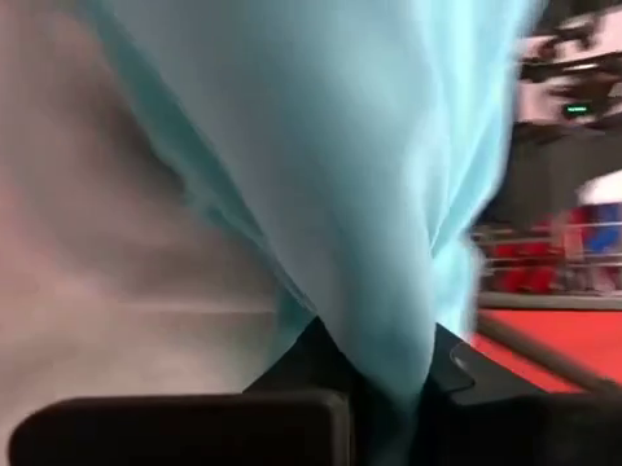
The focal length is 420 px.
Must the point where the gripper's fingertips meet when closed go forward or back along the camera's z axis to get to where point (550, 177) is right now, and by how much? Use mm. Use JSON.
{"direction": "forward", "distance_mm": 226}

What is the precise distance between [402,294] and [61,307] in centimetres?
12.0

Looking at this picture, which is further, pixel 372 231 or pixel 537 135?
pixel 537 135

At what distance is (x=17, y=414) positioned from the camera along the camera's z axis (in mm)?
132

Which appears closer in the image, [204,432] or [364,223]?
[204,432]

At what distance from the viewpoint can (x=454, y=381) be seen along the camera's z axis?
6.0 centimetres

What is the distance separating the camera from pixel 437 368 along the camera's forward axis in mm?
64

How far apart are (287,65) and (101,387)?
13.2 centimetres

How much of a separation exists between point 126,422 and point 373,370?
4.8cm

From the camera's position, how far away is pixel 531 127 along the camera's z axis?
33.7cm

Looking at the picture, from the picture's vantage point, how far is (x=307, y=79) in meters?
0.095

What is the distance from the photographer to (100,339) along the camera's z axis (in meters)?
0.156

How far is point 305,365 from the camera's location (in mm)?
66

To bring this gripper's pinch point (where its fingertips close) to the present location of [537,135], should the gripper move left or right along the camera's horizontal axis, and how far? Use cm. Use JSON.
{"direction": "right", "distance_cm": 16.8}

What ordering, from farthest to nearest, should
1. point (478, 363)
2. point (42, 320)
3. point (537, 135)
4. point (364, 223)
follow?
point (537, 135), point (42, 320), point (364, 223), point (478, 363)

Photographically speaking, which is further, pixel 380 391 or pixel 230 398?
pixel 380 391

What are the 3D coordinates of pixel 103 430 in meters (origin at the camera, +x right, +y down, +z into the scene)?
(-0.018, 0.017, 0.037)

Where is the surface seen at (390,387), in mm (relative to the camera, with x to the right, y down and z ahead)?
(14, 27, 72)

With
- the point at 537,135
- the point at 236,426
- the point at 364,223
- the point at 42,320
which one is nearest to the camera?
the point at 236,426

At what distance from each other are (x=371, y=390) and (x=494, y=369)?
0.070ft

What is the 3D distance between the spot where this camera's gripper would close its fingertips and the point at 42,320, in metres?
0.108

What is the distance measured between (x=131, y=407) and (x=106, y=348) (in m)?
0.139

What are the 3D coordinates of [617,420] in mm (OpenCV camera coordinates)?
(26, 16, 34)

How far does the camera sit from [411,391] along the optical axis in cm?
6.7

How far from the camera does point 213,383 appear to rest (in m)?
0.187

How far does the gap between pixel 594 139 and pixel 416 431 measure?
0.362 m

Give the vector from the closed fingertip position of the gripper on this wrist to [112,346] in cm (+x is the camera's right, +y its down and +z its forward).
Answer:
(-8.9, 2.2, 5.0)
